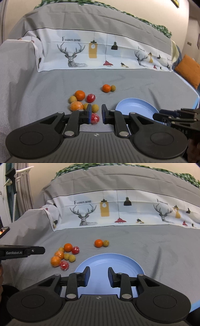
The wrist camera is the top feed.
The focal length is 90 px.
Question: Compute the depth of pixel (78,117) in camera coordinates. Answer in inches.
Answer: About 3.4 inches.

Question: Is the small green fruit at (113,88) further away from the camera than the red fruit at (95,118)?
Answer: Yes.

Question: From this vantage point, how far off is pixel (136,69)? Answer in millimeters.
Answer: About 707 millimeters.

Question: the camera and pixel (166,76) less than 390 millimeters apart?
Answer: No.

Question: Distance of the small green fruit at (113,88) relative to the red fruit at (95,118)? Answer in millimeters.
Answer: About 192 millimeters.

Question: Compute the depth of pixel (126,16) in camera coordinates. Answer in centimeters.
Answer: About 60.8 centimeters.

